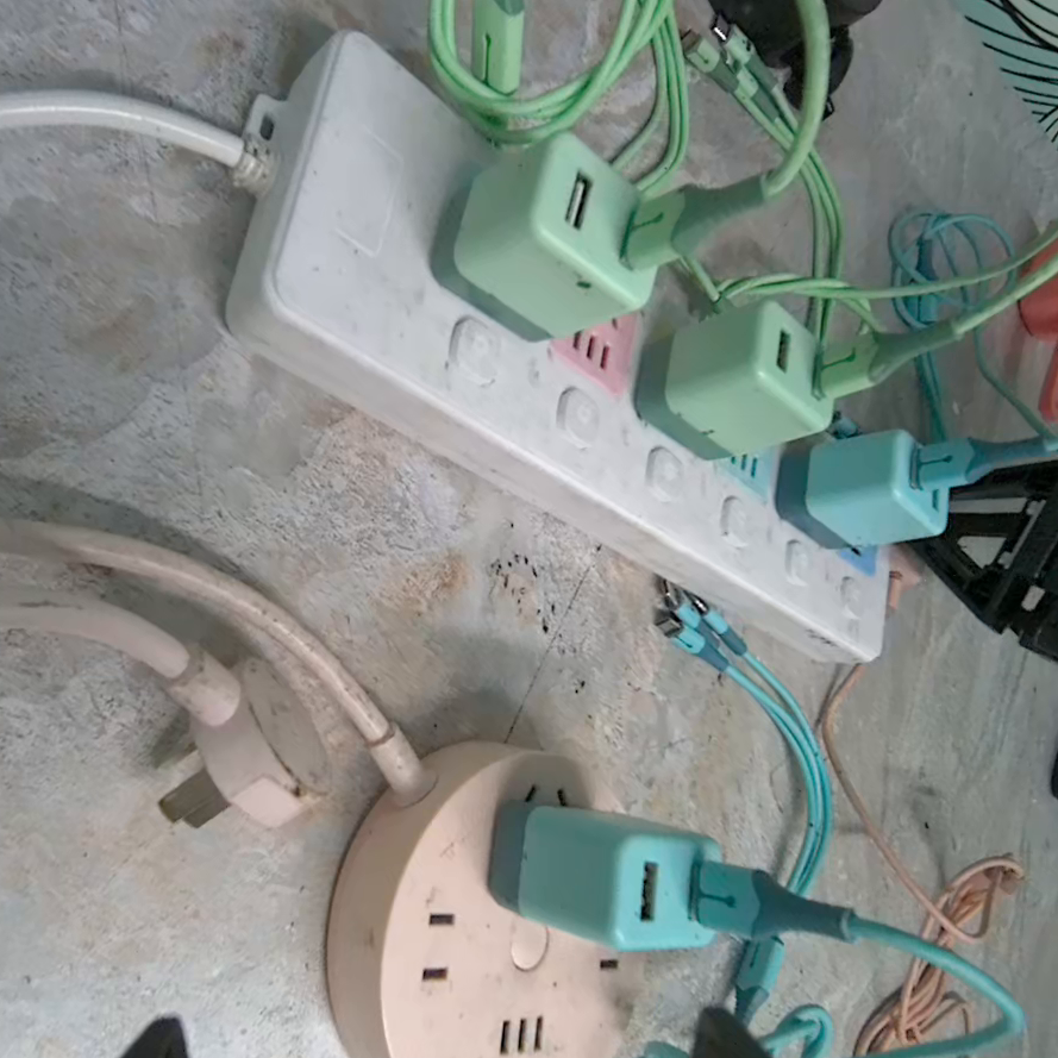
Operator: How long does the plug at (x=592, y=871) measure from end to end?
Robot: Approximately 2.0 inches
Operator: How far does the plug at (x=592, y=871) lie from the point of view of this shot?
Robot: Approximately 7.5 inches
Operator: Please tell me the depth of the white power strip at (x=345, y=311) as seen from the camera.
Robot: Approximately 7.8 inches
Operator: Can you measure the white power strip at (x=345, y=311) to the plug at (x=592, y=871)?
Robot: Approximately 5.5 inches
